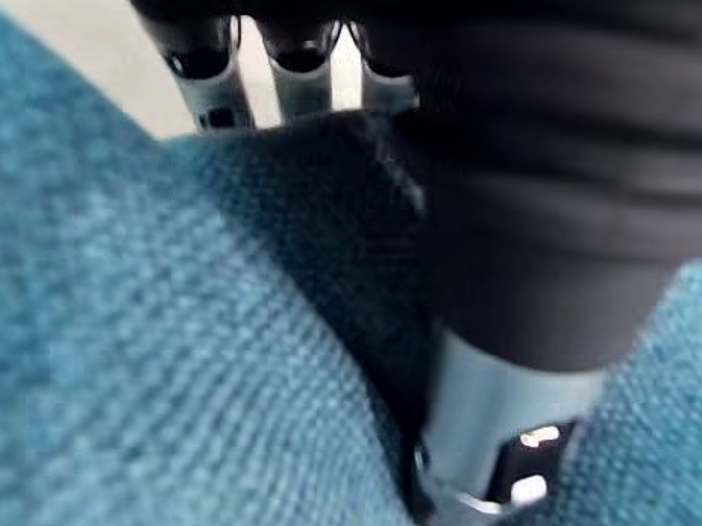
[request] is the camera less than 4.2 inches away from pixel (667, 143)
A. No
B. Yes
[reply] B
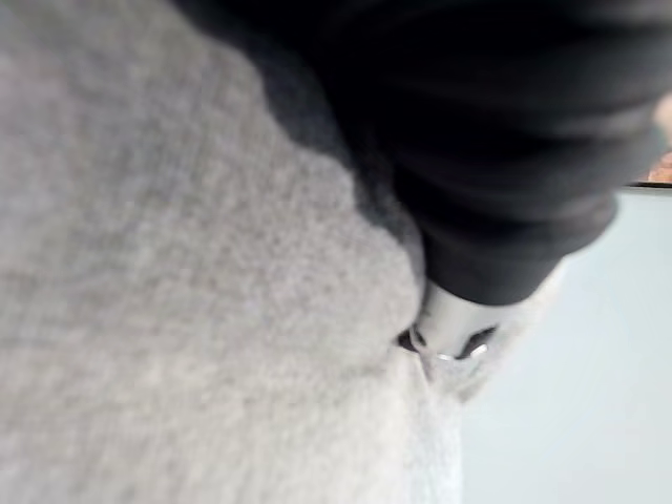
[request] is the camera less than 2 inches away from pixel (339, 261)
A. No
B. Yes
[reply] A
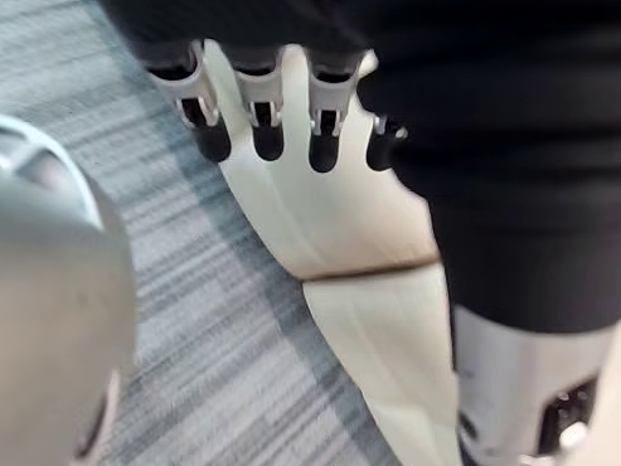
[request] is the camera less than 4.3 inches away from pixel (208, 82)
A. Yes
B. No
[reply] B
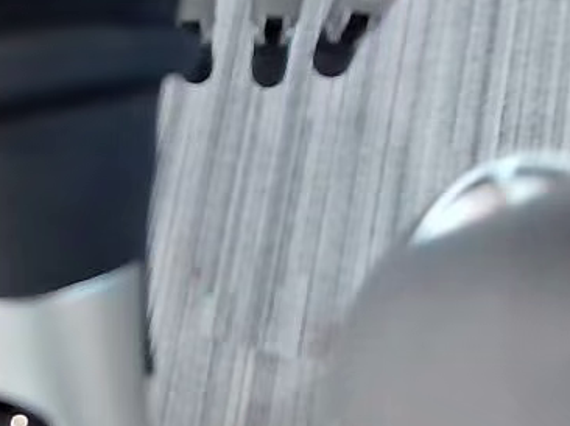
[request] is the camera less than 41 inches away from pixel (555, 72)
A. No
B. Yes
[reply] B
